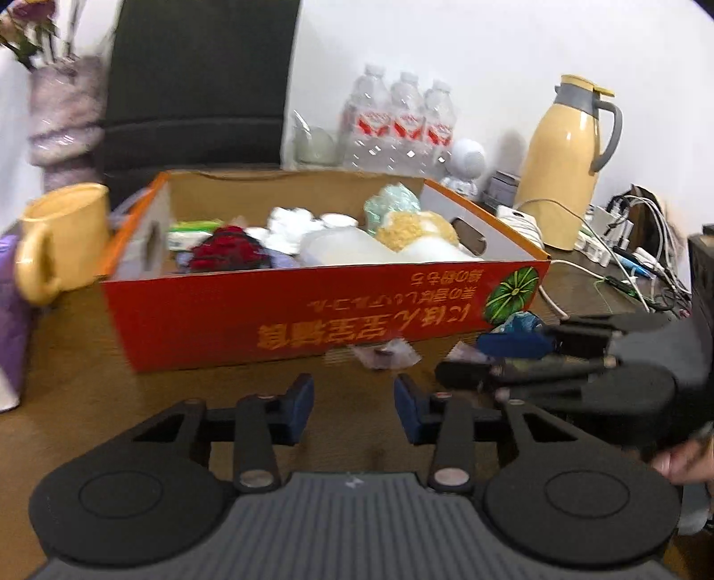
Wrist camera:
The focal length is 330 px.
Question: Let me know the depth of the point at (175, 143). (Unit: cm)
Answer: Approx. 34.8 centimeters

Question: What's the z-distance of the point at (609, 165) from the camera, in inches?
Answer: Approx. 26.8 inches

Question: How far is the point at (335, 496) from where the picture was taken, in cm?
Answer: Approx. 5.3 centimeters

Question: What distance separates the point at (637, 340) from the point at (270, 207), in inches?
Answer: Approx. 14.5 inches

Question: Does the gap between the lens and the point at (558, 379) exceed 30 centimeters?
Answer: No

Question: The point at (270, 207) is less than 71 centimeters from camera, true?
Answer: Yes

